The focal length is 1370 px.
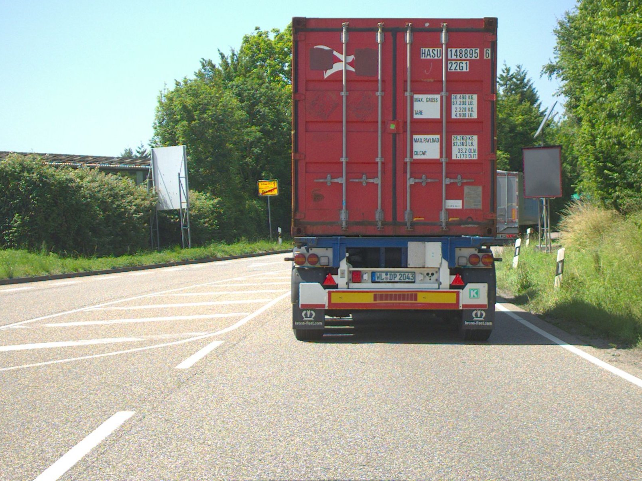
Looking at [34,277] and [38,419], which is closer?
[38,419]

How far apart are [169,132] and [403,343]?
47961mm

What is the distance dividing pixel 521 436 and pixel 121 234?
3740cm

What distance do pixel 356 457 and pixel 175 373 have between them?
16.1 feet

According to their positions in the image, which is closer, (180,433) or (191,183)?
(180,433)

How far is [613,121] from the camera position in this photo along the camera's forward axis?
3971cm

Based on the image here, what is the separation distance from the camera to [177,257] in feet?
145

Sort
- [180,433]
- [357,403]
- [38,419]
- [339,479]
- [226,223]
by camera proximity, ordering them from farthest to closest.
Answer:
[226,223] > [357,403] > [38,419] > [180,433] > [339,479]

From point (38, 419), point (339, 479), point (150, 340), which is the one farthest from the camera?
point (150, 340)

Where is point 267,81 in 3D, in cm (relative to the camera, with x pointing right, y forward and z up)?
(-284, 7218, 828)

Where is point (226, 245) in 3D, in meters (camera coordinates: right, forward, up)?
(-3.68, 53.24, -0.18)

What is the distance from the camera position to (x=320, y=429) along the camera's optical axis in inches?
390

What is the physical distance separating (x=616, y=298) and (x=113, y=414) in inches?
549

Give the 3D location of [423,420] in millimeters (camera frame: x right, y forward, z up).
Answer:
(776, 10401, -1355)

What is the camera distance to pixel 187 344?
54.0ft

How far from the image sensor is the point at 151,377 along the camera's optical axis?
13.0 m

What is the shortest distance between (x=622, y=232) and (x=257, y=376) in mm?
24336

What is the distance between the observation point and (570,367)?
14184 mm

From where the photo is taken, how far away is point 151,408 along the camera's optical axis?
1103 centimetres

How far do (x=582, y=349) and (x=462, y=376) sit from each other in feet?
10.8

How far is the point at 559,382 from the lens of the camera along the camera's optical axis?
13.0 meters

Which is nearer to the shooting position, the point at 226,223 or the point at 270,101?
the point at 226,223

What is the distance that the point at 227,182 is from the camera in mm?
61987
